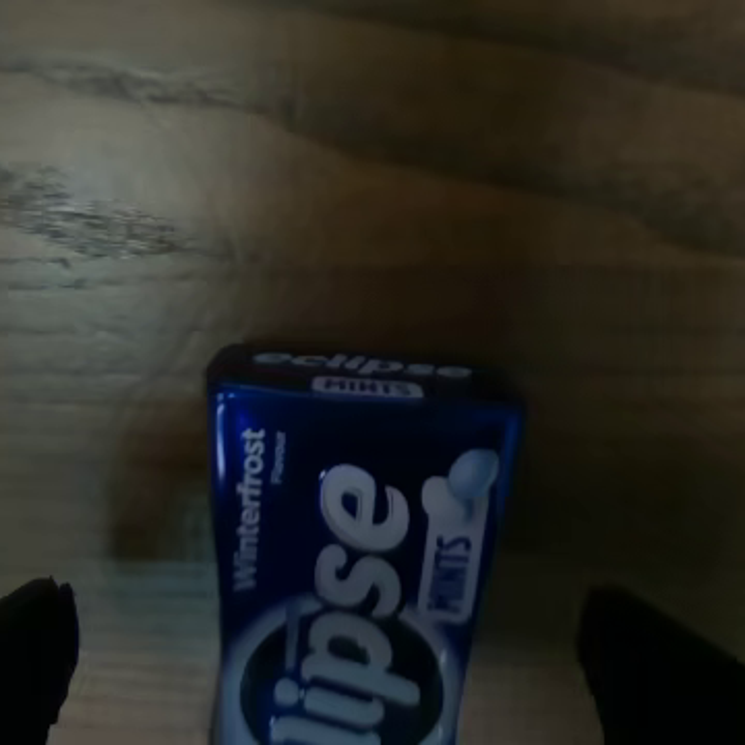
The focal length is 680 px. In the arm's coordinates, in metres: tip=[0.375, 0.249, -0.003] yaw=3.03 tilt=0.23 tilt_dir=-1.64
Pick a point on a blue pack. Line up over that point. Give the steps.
Blue pack: pixel (365, 443)
Going straight down, the gripper lands at: (338, 587)
Error right in the image ≈ 0.003 m
Error up in the image ≈ 0.028 m
Image right, in the arm's axes = (cos(yaw), sin(yaw)) = (cos(3.03), sin(3.03)) = (-0.994, 0.111)
Image up, in the arm's axes = (-sin(yaw), cos(yaw)) = (-0.111, -0.994)
Move = error right × image right + error up × image up = 0.003 × (-0.994, 0.111) + 0.028 × (-0.111, -0.994) = (-0.006, -0.027) m
New position = tip + move = (0.375, 0.249) + (-0.006, -0.027) = (0.369, 0.222) m
Length of the move = √((-0.006)² + (-0.027)²) = 0.028 m
Lined up before the move (within 0.02 m)? 0.028 ≥ 0.02, so no
